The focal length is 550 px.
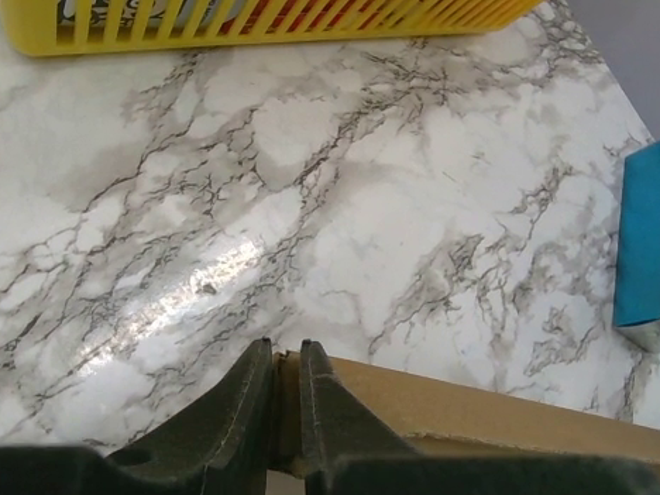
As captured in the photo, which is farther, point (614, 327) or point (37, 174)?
point (614, 327)

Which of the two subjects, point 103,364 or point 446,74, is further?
point 446,74

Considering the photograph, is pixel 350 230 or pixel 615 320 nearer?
pixel 350 230

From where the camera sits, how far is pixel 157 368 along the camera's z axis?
257 mm

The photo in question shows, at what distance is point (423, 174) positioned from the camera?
39.0 cm

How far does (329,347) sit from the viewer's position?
1.005 feet

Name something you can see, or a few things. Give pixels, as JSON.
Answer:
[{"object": "paper box", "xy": [490, 420]}]

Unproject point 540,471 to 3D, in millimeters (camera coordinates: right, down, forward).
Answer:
(13, 13, 33)

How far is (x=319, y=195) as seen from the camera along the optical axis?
1.112 feet

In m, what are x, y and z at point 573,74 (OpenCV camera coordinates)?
(0.227, -0.162, 0.535)

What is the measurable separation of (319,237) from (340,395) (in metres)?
0.228

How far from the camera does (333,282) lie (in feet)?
1.059

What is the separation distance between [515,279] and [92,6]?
31.2cm

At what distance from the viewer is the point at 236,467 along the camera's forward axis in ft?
0.267

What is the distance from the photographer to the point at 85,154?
0.903ft

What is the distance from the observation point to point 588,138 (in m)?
0.512

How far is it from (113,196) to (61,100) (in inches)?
2.21

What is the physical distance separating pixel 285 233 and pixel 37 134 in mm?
136
